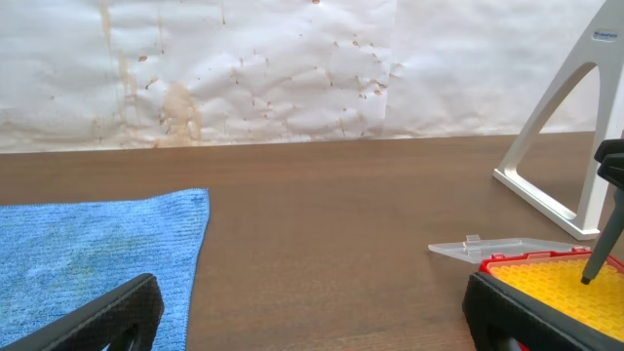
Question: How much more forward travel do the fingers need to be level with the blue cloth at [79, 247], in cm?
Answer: 19.0cm

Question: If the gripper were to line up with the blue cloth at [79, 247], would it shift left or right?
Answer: left

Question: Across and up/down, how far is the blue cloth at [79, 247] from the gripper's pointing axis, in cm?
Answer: 26.6cm left, 15.2cm down

